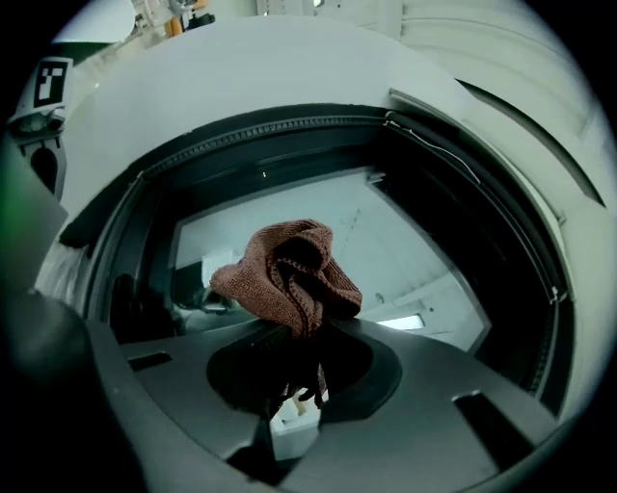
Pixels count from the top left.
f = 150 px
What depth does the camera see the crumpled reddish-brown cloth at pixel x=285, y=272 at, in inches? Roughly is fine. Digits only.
4

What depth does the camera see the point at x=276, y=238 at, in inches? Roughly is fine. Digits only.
4

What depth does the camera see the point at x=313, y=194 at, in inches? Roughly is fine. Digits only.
21

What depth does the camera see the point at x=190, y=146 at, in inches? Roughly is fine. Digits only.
10

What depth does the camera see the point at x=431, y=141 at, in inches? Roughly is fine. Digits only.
11

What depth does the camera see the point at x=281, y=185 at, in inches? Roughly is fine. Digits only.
18

